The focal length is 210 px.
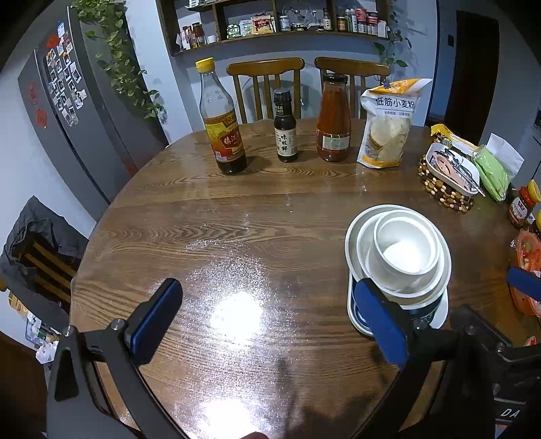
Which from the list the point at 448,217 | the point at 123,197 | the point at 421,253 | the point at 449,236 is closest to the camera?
the point at 421,253

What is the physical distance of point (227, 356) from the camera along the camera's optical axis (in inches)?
8.25

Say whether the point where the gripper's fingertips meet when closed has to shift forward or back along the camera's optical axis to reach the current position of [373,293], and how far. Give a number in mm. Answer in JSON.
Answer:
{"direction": "back", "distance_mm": 40}

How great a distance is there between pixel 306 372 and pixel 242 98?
4.586 feet

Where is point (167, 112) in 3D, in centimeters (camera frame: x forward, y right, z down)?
(113.4, -70.5, -73.1)

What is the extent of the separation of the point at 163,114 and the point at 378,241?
1.469 m

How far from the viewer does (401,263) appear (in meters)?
0.211

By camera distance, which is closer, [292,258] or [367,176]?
[292,258]

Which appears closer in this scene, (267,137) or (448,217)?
(448,217)

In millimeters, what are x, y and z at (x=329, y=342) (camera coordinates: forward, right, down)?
(209, 69, 145)

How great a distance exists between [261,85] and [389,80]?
34.58 inches

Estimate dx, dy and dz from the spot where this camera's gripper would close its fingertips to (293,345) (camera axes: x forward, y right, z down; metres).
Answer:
(0.082, 0.026, 0.113)

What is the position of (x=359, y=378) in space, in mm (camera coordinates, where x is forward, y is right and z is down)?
(172, 102, 184)

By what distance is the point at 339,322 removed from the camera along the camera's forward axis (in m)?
0.223

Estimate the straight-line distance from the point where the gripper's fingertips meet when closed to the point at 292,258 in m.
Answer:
0.163

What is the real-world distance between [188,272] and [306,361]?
21.1cm

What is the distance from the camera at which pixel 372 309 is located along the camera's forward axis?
8.8 cm

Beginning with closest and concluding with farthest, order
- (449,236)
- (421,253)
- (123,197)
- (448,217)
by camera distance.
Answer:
(421,253) < (449,236) < (448,217) < (123,197)

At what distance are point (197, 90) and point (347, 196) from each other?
136.3 cm

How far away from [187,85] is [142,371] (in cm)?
150.5

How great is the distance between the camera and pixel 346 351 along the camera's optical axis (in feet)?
0.651

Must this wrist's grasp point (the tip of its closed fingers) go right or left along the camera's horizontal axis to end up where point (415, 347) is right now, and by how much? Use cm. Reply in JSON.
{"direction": "right", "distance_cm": 5.5}

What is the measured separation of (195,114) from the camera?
127.8cm

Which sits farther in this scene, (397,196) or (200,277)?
(397,196)

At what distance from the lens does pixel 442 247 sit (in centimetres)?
18.9

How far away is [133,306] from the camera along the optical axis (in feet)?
0.846

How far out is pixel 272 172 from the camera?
0.419 m
